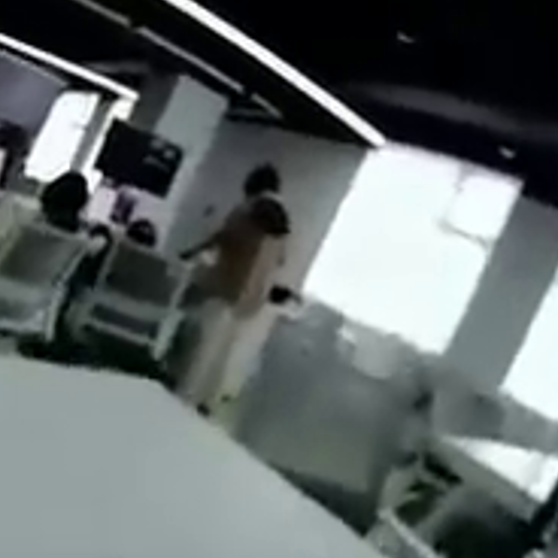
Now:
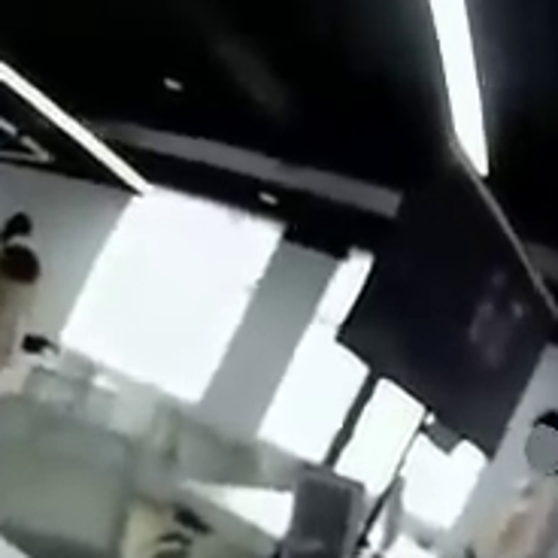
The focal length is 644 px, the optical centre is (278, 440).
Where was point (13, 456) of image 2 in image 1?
[276, 399]
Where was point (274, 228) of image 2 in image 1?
[512, 183]
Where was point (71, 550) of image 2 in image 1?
[333, 491]
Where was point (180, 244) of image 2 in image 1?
[420, 197]
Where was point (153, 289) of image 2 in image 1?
[394, 242]
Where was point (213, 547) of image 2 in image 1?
[461, 498]
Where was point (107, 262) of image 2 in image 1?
[345, 215]
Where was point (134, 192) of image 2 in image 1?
[371, 146]
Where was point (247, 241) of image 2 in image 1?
[485, 195]
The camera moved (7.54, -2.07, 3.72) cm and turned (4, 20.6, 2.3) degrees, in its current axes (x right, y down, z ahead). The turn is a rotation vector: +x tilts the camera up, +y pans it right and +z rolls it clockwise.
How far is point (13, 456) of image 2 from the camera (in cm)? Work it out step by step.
Match in image 1: (276, 399)
Lens distortion: too large to triangulate
Depth by eye ≈ 143.9 cm
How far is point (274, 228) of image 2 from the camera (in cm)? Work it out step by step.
Match in image 1: (512, 183)
Lens distortion: too large to triangulate
Depth by eye ≈ 495.6 cm
